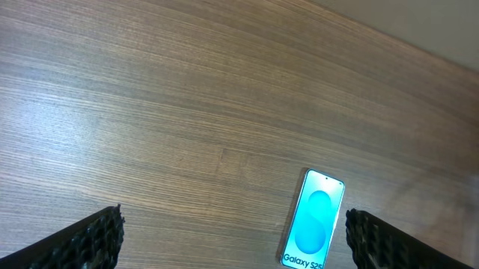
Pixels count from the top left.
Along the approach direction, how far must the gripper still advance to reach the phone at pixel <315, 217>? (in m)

~0.203m

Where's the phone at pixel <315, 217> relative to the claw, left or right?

right

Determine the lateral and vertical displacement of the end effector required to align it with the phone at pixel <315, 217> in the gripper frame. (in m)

0.114m right; 0.199m down

